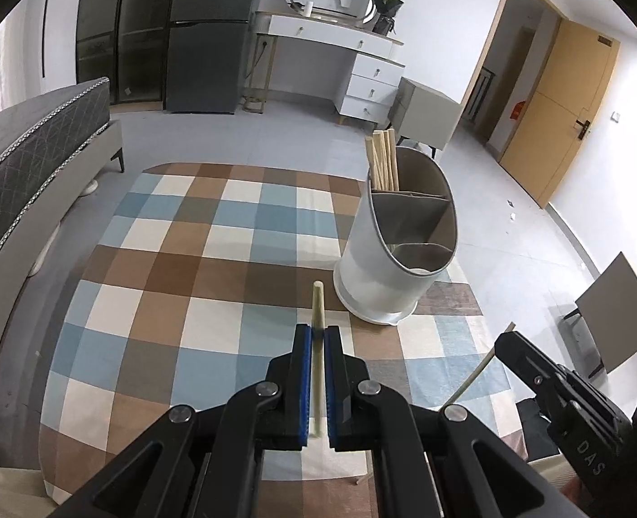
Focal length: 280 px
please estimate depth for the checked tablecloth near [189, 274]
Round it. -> approx. 31 cm
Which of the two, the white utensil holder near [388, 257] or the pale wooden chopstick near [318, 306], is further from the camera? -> the white utensil holder
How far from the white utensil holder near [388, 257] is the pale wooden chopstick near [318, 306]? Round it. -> approx. 14 cm
